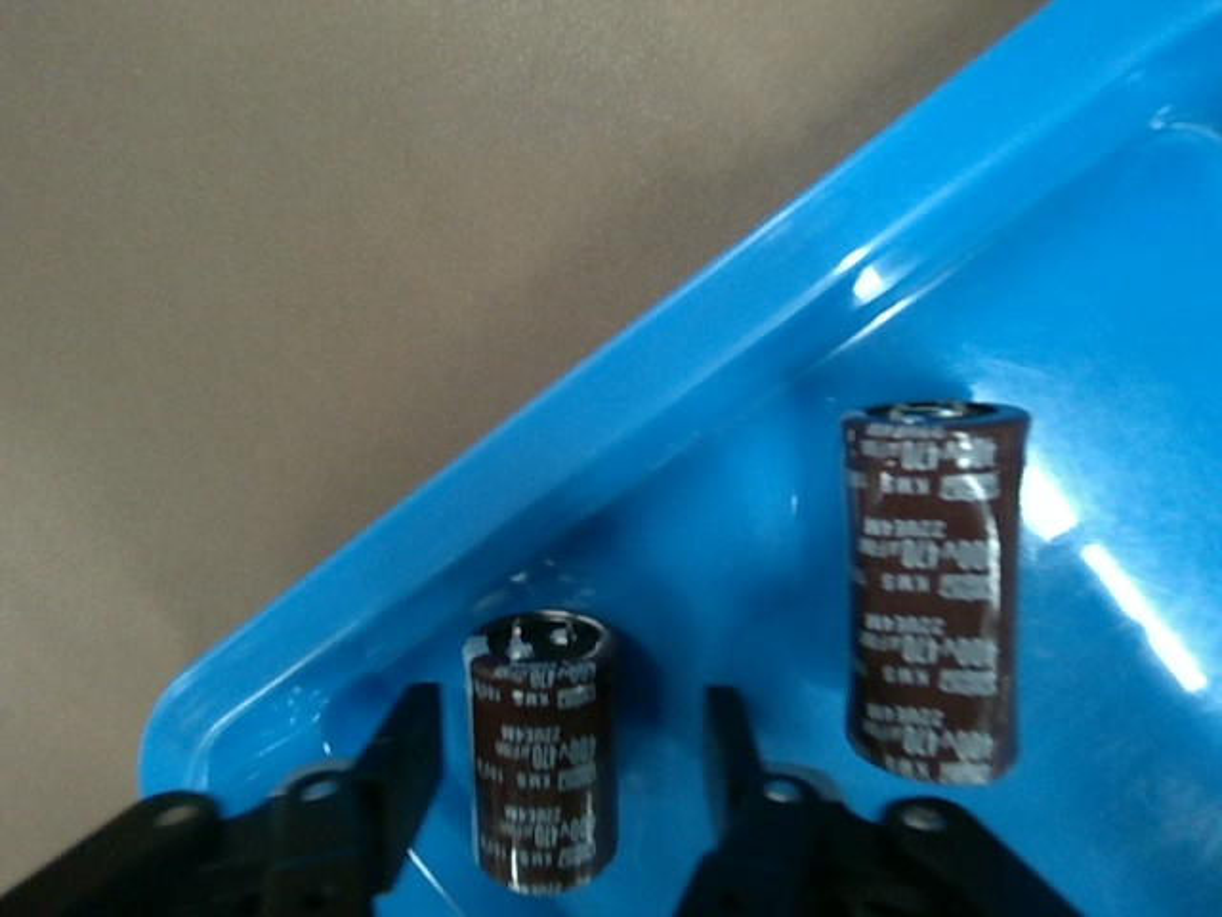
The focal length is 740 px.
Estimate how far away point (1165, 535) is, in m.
0.132
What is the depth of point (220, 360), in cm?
15.8
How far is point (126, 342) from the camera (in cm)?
16.0
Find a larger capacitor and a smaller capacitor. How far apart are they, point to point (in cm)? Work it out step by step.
Larger capacitor: at (930, 583), depth ≈ 11.4 cm
Smaller capacitor: at (545, 746), depth ≈ 13.1 cm
Gap in the image plane ≈ 6.9 cm
Depth gap = 13.1 - 11.4 = 1.7 cm
Straight-line distance = √(gap in the image plane² + depth gap²) = √(6.9² + 1.7²) = 7.1 cm
